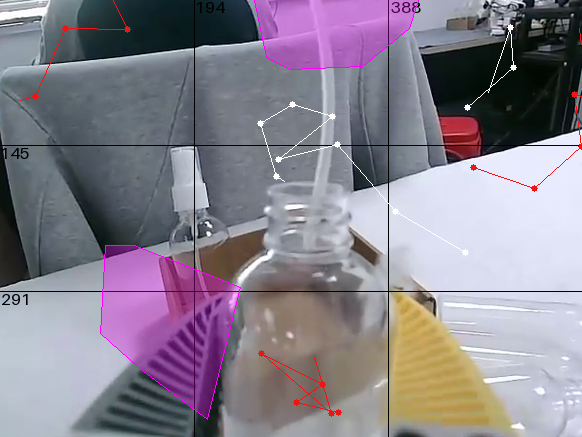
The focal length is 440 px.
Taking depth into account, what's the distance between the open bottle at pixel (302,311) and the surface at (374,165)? around 49.4 centimetres
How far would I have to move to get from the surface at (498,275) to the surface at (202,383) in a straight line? around 34.2 centimetres
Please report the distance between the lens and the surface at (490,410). around 8.1 centimetres
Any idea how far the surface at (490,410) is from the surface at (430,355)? around 1.6 centimetres
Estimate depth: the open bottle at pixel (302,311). around 9.8 centimetres
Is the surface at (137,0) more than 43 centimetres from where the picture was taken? yes
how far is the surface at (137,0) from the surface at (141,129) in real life around 40.5 centimetres
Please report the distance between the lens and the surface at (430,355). around 9.4 centimetres
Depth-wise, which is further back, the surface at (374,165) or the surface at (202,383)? the surface at (374,165)
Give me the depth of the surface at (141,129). around 44.5 centimetres
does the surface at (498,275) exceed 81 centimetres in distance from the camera no
